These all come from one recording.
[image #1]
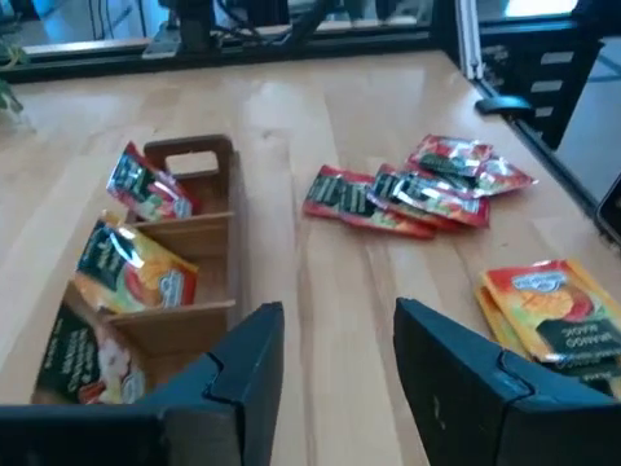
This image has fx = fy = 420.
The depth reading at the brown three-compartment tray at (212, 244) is 289 millimeters.
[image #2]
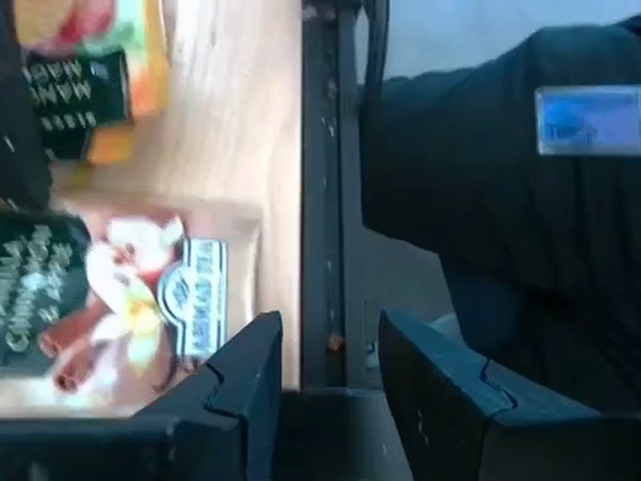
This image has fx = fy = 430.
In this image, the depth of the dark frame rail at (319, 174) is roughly 140 millimeters.
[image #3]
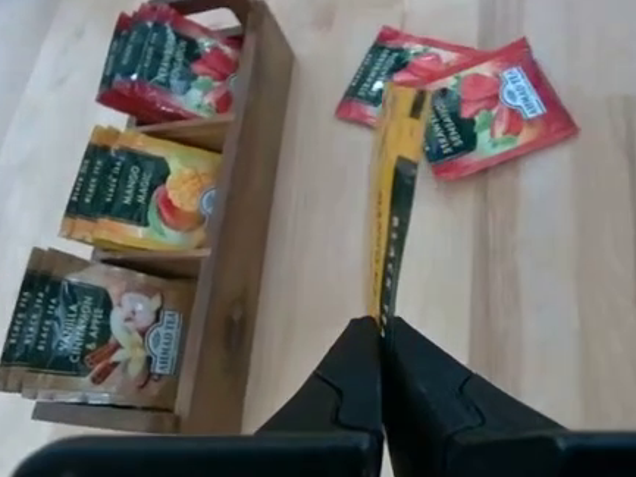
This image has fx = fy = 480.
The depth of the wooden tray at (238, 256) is 246 millimeters.
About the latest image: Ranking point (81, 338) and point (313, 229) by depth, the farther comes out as point (313, 229).
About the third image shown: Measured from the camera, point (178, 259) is 234 millimeters away.
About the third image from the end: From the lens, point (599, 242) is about 312 millimeters away.
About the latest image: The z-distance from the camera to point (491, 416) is 61 millimeters.
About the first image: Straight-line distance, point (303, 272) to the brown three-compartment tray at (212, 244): 67 millimeters.
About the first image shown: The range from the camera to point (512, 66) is 632 millimeters.
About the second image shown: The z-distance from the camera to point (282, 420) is 109 millimeters.
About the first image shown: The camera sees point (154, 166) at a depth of 330 millimeters.
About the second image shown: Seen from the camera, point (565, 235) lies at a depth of 453 millimeters.
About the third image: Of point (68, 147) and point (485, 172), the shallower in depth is point (485, 172).
